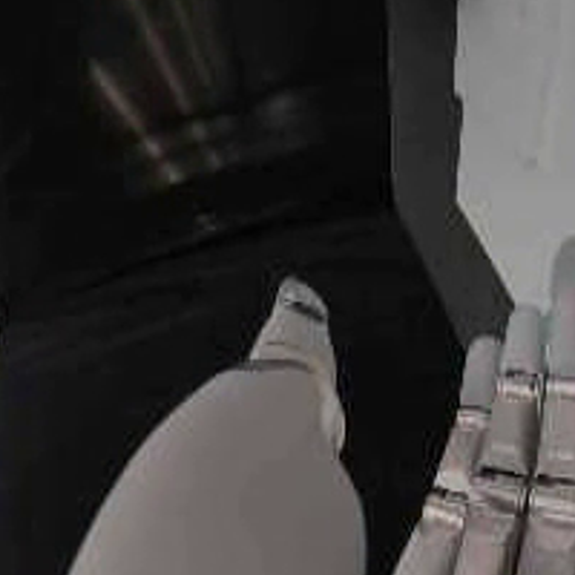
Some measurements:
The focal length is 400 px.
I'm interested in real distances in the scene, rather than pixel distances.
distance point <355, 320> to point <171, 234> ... 0.79 m
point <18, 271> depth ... 1.54 m
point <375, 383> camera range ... 0.99 m
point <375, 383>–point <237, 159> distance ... 0.78 m
